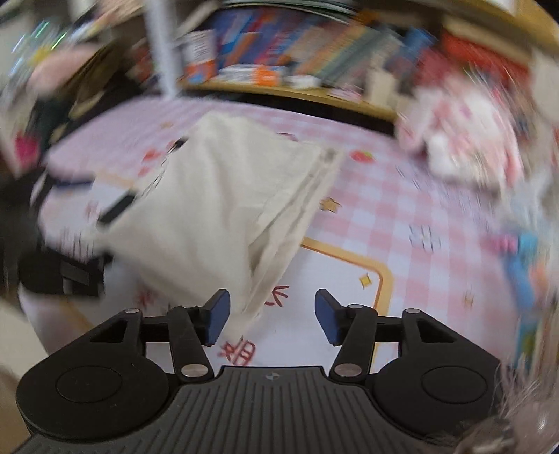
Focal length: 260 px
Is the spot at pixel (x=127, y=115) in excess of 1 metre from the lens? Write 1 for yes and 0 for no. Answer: 0
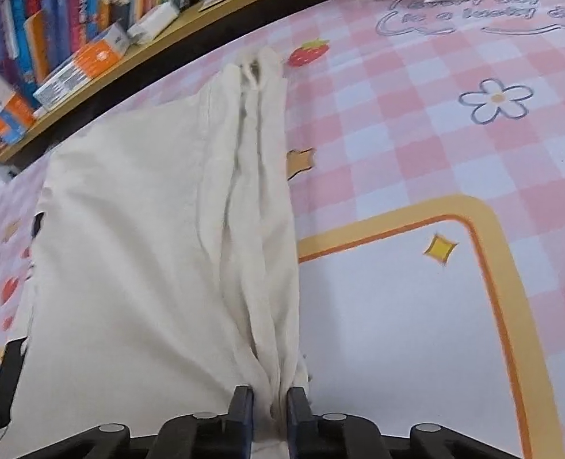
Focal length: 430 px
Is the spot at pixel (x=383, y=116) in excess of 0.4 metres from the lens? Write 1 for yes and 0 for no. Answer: 0
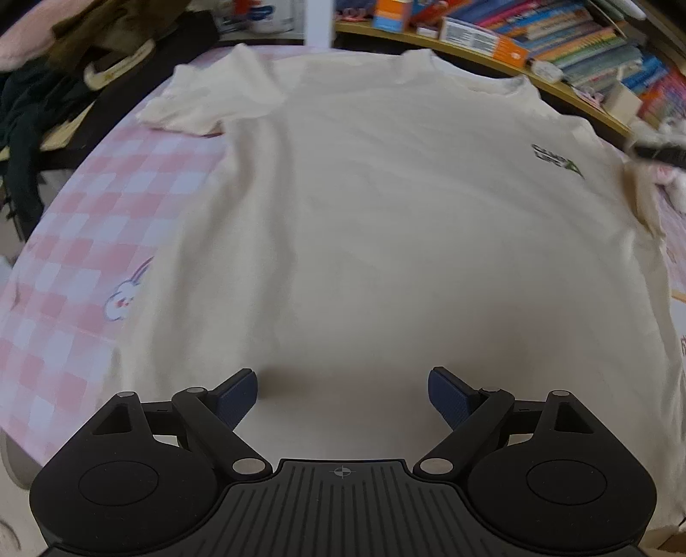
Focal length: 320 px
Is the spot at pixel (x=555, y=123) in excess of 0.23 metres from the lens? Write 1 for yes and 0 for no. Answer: 1
